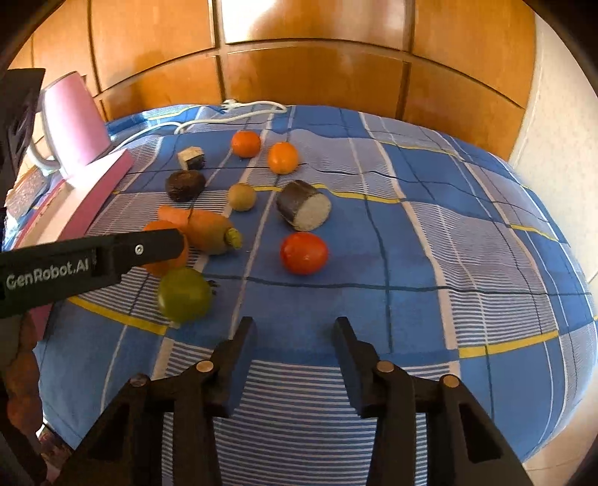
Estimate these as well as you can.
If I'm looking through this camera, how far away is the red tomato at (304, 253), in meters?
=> 0.142 m, roughly.
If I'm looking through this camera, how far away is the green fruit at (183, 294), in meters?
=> 0.115 m, roughly.
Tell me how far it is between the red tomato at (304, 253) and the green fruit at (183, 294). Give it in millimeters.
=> It comes to 75 mm.
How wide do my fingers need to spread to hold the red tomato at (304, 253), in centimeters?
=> 3.2 cm wide.
